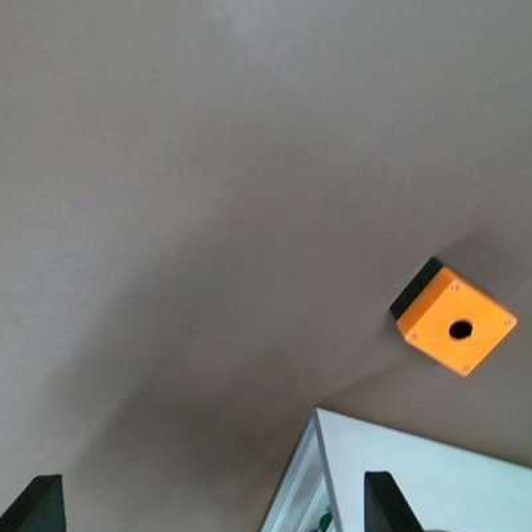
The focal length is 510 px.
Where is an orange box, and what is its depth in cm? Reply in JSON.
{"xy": [448, 318], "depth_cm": 45.9}
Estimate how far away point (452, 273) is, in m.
0.459
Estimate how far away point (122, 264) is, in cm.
51.2
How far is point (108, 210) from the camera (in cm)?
49.0
